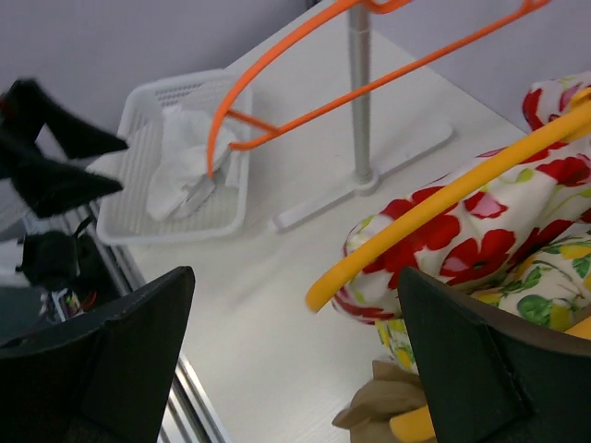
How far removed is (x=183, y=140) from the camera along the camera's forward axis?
0.696 m

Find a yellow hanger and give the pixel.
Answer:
(434,208)

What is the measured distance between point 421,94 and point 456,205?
53.3 cm

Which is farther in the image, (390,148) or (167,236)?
(390,148)

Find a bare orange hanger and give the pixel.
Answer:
[284,42]

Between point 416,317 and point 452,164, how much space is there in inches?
22.70

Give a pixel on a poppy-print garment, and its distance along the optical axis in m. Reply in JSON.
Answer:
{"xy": [463, 254], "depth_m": 0.251}

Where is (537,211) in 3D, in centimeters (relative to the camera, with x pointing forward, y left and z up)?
(25.0, -16.7, 1.0)

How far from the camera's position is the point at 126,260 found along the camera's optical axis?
701 millimetres

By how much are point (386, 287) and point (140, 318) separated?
7.55 inches

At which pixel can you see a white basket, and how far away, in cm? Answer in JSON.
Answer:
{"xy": [139, 208], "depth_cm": 68.9}

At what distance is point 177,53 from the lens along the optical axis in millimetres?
801

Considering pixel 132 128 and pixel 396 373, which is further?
pixel 132 128

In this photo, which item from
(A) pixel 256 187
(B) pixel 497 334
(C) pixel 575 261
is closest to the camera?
(B) pixel 497 334

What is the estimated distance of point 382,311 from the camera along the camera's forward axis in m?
0.306

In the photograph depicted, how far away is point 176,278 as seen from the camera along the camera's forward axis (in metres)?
0.128

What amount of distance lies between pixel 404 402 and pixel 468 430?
0.232 metres

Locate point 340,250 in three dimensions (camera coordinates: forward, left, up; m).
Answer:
(0.617, -0.070, -0.043)

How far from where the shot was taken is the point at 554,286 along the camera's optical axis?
0.737 feet

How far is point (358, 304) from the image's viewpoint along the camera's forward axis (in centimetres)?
28.8

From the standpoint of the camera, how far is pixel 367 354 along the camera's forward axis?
0.545 metres

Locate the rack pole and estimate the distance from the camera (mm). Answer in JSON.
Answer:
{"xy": [361, 129], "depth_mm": 484}
